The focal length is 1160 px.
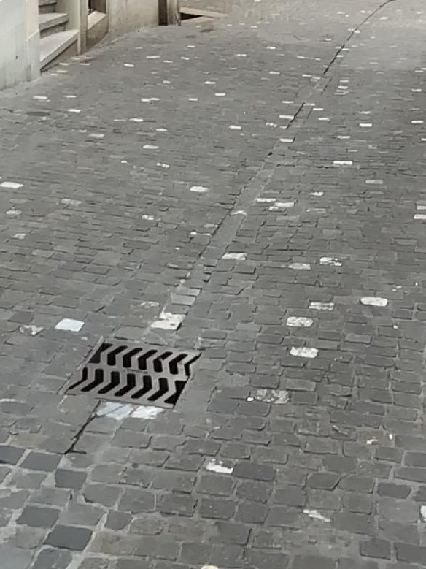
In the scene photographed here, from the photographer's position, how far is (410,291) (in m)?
4.77

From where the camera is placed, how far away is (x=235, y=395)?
12.6ft

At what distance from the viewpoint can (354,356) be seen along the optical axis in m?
4.17

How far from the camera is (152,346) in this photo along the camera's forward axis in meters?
4.19

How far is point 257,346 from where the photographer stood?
4.23 meters

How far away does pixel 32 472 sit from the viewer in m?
3.26

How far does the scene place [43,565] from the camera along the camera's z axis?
9.30 feet
